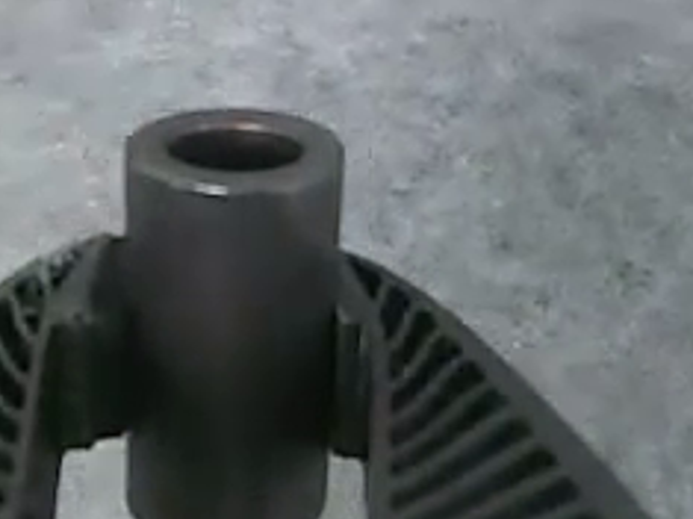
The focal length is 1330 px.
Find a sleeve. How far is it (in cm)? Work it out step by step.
Position in the image: (231, 246)
Opposite edges: (134, 333), (334, 333)
Apparent size = 334 - 134 = 200 px
True size: about 1.8 cm
Distance from the camera = focal length * true size / apparent size = 1330 * 1.8 / 200 = 12.0 cm
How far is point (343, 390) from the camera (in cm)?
12.3
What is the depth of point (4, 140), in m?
0.29
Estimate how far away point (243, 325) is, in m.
0.12
